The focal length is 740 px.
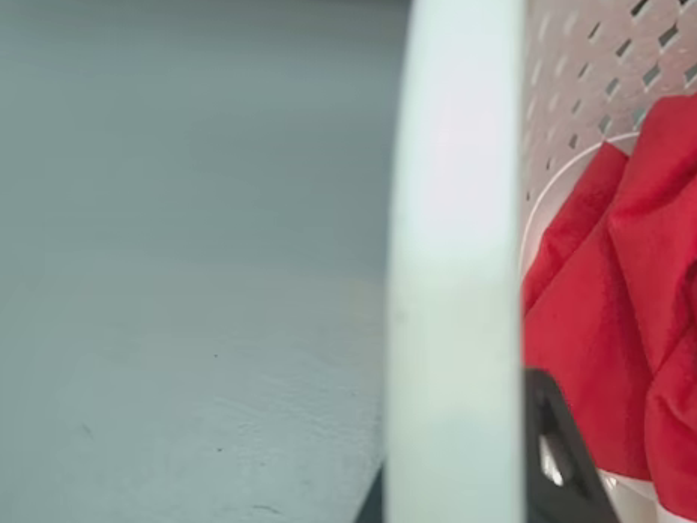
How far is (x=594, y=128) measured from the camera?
0.586 feet

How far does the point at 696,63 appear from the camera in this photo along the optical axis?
0.579 feet

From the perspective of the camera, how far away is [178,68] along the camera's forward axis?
0.252 metres

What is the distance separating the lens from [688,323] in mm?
158

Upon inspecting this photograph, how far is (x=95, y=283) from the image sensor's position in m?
0.235

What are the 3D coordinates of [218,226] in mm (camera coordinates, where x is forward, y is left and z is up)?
(238, 39, 10)

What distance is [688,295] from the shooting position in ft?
0.520

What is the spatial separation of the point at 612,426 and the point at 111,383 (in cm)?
14.5

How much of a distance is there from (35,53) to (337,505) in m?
0.168

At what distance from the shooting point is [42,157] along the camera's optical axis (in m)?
0.246

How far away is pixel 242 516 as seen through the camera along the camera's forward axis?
0.701 ft

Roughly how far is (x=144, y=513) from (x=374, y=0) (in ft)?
0.576

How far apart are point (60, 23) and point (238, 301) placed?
10.5cm

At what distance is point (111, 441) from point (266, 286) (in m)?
0.063

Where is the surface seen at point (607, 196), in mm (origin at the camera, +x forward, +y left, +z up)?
(182, -65, 17)

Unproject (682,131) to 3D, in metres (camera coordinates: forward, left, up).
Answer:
(0.170, -0.079, 0.031)

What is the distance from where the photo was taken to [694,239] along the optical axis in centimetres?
15.8
